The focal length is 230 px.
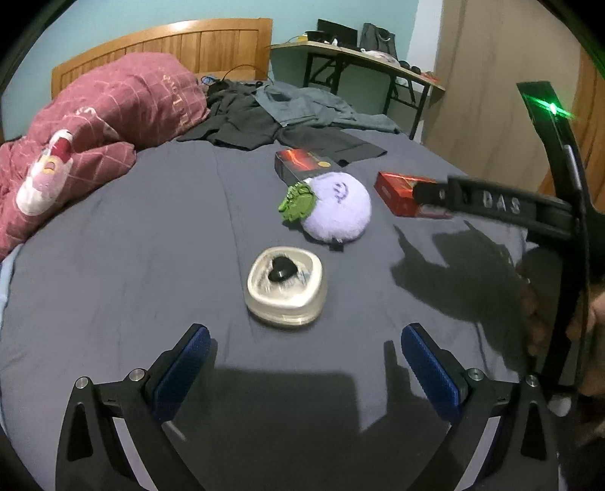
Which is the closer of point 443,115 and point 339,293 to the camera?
point 339,293

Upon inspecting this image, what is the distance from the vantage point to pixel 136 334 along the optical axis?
11.1 centimetres

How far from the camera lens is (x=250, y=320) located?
132 millimetres

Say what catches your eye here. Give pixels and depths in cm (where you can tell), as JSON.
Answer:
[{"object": "dark red-black box", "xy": [303, 161]}, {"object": "red quilt", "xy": [95, 125]}, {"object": "clear square container", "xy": [286, 290]}, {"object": "desk", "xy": [363, 57]}, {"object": "red box", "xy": [401, 193], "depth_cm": 22.6}, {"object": "purple plush ball", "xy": [337, 207], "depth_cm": 17.7}]

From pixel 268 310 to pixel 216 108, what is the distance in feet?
1.429

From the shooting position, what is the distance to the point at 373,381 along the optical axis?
0.381 ft

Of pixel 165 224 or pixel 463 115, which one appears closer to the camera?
pixel 165 224

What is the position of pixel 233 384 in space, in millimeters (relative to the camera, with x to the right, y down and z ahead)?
(-37, 64, 107)

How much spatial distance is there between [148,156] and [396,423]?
410 mm

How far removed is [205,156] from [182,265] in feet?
0.632

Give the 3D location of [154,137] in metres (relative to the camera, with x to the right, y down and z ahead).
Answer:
(-0.252, -0.209, 0.296)

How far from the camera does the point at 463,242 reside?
0.223 meters

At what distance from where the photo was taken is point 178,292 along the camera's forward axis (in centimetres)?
13.7

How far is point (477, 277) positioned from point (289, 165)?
0.226 metres

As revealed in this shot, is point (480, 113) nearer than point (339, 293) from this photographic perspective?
No

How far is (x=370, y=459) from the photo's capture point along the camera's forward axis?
8.5 cm

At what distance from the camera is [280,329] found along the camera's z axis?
13.1cm

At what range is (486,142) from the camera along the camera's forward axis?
4.196 feet
